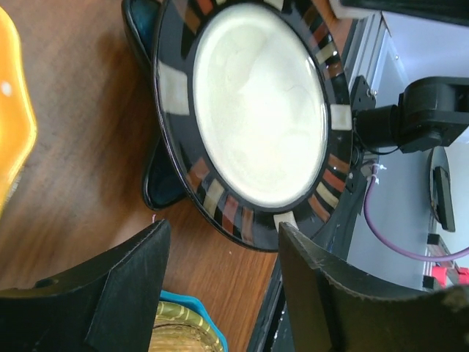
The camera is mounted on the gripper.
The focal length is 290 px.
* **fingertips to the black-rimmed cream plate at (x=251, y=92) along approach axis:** 117 millimetres.
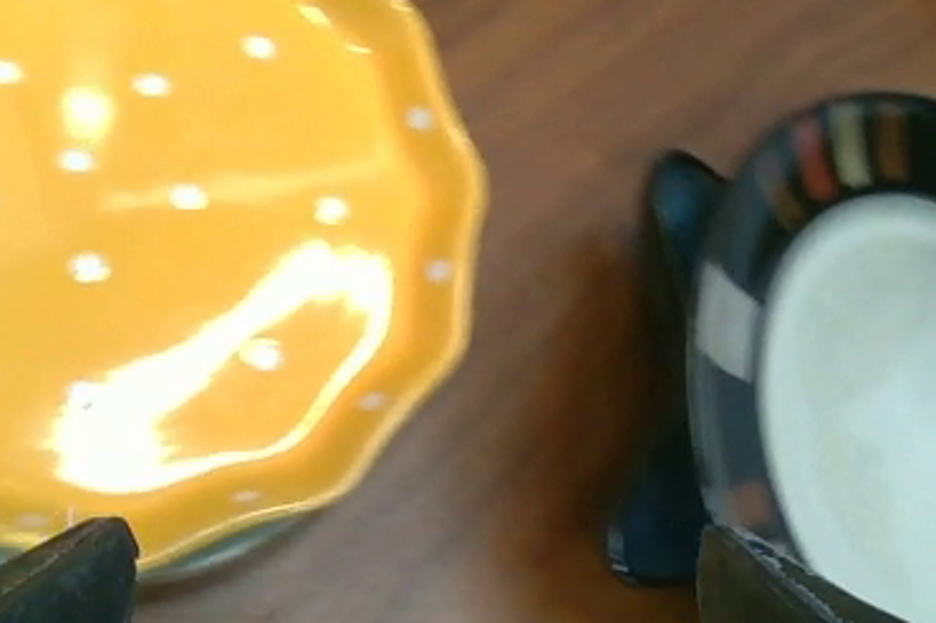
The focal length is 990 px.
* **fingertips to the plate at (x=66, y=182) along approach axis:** 119 millimetres.
